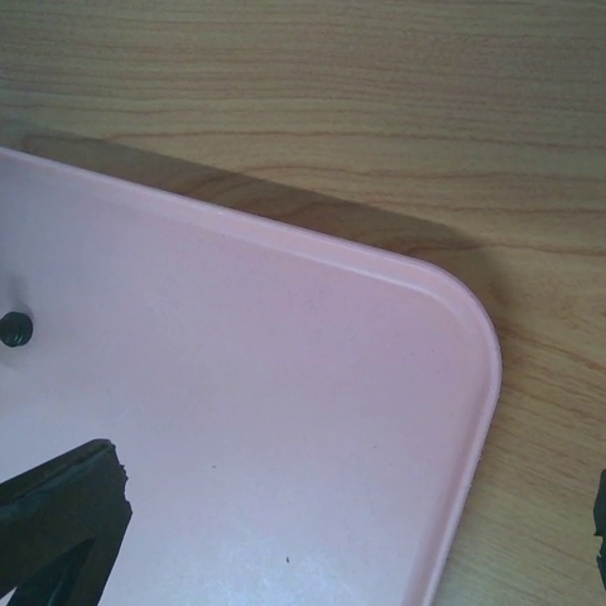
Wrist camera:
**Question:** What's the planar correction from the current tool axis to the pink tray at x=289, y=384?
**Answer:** 2.8cm left; 3.4cm down

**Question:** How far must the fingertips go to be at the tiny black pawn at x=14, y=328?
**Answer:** approximately 19.4cm

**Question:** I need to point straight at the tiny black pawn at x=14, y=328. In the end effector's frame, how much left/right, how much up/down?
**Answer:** 15.4cm left; 3.2cm down

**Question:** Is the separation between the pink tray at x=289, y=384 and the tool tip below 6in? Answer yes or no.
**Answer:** yes

